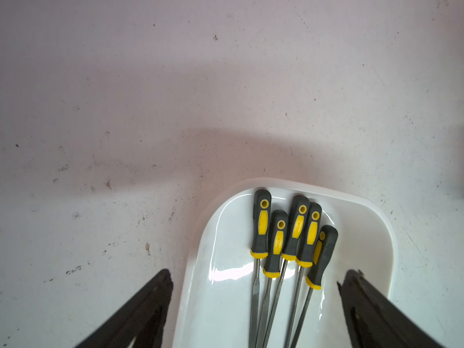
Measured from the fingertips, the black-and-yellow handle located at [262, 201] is 9 cm away.
